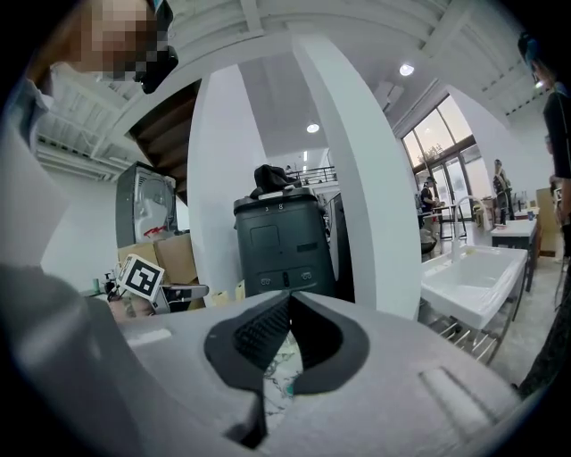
[request] the depth at point (376, 149), in cm? Round it. Tell me briefly.
[reply] About 39 cm.
[request] Tell me the distance between the camera and point (285, 191). Use cm. Round it. Tell me briefly.
[reply] 68 cm from the camera.
[request] How far from the camera would you say point (274, 322) is, in cm? Round it. Tell me briefly.
[reply] Depth: 8 cm.
[request] Point (239, 165) is less than 200 cm from camera, true?
[reply] Yes.
[request] Which is the more faraway one, point (269, 137) or point (227, 145)? Tell me briefly.
[reply] The farther one is point (269, 137).
[request] Where along the depth axis is point (269, 260), counting from the camera, in cm? Round it. Tell me briefly.
[reply] About 73 cm.
